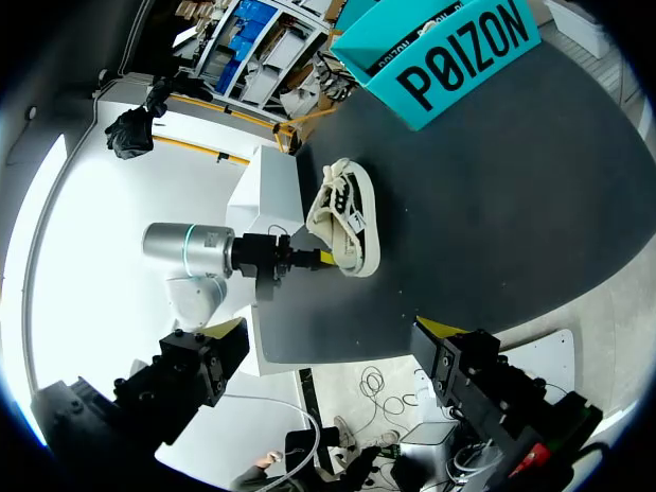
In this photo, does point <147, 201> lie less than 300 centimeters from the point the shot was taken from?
yes
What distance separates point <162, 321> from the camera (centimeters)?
117.0 centimeters
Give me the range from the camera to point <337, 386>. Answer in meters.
1.430 meters
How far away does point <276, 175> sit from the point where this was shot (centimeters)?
65.3 centimeters
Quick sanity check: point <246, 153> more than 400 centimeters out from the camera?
no
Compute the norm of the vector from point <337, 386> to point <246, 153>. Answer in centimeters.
243.4 centimeters
